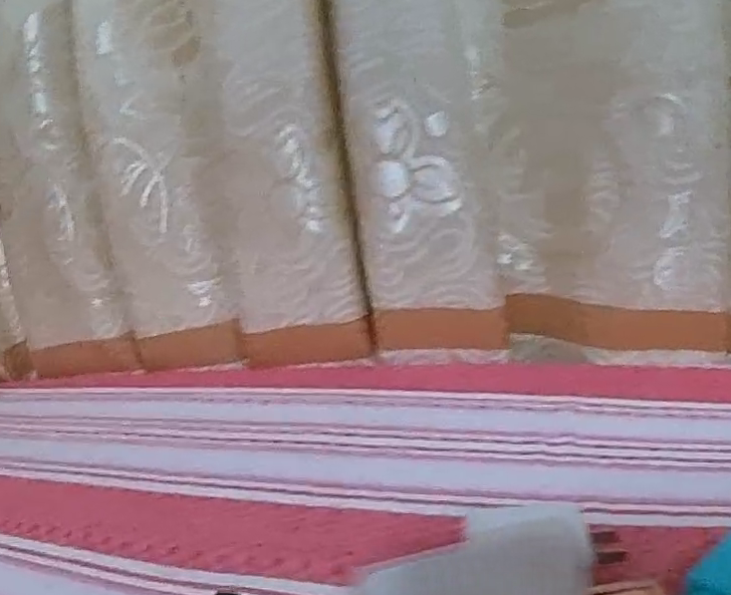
Input: What distance is point [119, 127] from the camera at? A rough figure will do. Use a full sentence.
Output: The z-distance from the camera to point [119, 127] is 40 centimeters.
Input: Distance from camera: which is greater, point [402, 362] or point [631, 56]? Use a full sentence.
Output: Given point [402, 362] and point [631, 56], the farther one from the lens is point [402, 362].
Input: Order point [554, 522] and point [413, 409] by distance to the camera: which is closest? Use a full sentence.
Output: From the camera's viewpoint, the closer of point [554, 522] and point [413, 409] is point [554, 522].
Input: Guess how far point [358, 184] is from the lens. A rough figure will do. Use a full sentence.
Output: In camera coordinates, point [358, 184] has a depth of 38 centimeters.
Input: depth of point [148, 229]
A rough figure will do. Use a full sentence.
Output: Point [148, 229] appears at a camera distance of 42 centimeters.
Input: dist point [554, 522] to point [119, 127]? A rough figure will do. Tell me briefly.
Output: Straight-line distance, point [554, 522] to point [119, 127]: 38 centimeters.
